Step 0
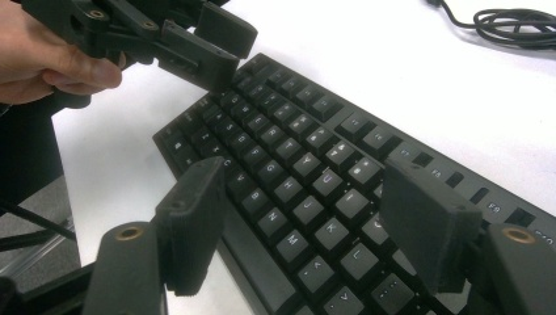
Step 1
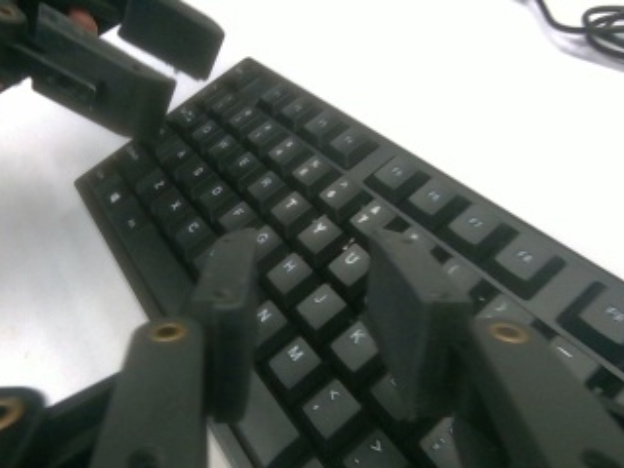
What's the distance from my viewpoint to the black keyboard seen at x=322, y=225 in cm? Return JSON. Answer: {"answer_cm": 16.7}
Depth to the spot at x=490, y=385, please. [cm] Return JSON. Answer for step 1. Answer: {"answer_cm": 6.3}
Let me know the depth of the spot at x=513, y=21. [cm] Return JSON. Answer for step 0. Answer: {"answer_cm": 20.4}
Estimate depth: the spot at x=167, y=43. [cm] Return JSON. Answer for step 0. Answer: {"answer_cm": 14.9}
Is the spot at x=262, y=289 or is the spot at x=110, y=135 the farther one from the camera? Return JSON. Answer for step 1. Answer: {"answer": "spot at x=110, y=135"}
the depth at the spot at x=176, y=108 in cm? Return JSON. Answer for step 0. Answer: {"answer_cm": 29.1}
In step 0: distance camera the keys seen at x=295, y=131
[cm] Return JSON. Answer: {"answer_cm": 19.2}
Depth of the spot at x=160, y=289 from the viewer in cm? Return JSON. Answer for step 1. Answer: {"answer_cm": 17.1}
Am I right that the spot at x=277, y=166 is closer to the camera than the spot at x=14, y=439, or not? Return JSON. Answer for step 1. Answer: {"answer": false}
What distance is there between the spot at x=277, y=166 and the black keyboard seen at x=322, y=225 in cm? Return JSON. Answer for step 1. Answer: {"answer_cm": 4.2}
